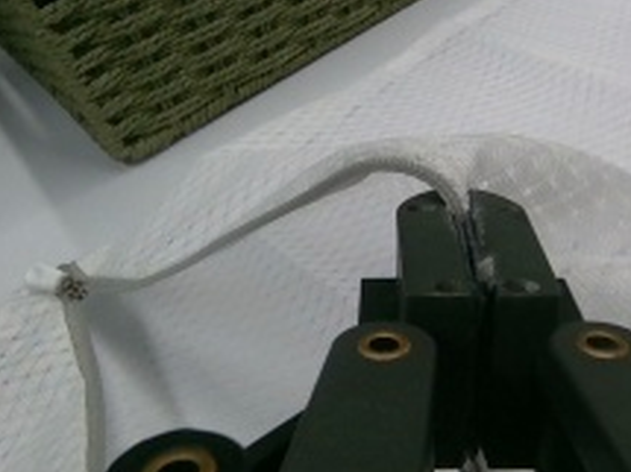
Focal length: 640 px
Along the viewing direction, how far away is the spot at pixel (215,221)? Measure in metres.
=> Approx. 0.264 m.
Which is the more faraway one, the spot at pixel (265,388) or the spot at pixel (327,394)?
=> The spot at pixel (265,388).
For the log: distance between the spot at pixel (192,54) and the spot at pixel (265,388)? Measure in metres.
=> Approx. 0.176 m.
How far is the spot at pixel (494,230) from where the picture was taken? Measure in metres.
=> Approx. 0.094 m.
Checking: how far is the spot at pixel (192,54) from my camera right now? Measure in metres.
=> Approx. 0.312 m.
